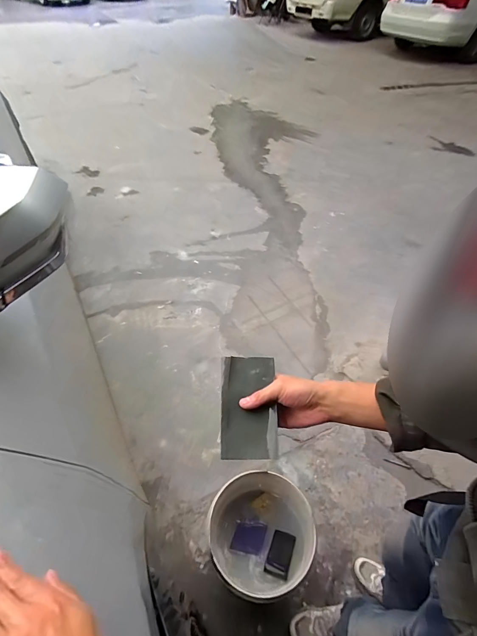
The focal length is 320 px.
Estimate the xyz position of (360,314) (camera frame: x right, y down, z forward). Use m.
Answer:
(0.722, -0.021, 1.921)

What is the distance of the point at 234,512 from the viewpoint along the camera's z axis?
1.120 m

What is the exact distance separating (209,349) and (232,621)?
43.11 inches

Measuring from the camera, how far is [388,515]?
126.7cm

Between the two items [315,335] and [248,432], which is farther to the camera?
[315,335]

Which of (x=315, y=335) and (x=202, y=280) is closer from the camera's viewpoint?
(x=315, y=335)

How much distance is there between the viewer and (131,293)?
203.5cm

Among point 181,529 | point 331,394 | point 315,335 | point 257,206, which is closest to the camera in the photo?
point 331,394

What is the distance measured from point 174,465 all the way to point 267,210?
2.086m

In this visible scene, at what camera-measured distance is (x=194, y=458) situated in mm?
1430

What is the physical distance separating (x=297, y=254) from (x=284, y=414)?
1.888 meters

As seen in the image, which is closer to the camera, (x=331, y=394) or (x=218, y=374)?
(x=331, y=394)

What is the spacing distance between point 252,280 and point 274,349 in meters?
0.580

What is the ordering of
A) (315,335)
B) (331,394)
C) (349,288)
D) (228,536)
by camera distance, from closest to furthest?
(331,394), (228,536), (315,335), (349,288)

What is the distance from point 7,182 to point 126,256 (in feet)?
5.751

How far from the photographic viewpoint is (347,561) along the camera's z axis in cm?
118.0

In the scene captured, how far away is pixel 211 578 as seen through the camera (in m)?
1.168

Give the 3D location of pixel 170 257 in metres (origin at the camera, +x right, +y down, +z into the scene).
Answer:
(-0.466, -0.413, 2.233)

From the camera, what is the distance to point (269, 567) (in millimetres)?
954

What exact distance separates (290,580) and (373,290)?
160.3 cm

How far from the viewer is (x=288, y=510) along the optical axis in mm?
1112

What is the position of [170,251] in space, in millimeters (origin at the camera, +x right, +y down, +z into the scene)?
(-477, -465, 2270)

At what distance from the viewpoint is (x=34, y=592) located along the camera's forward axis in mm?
304
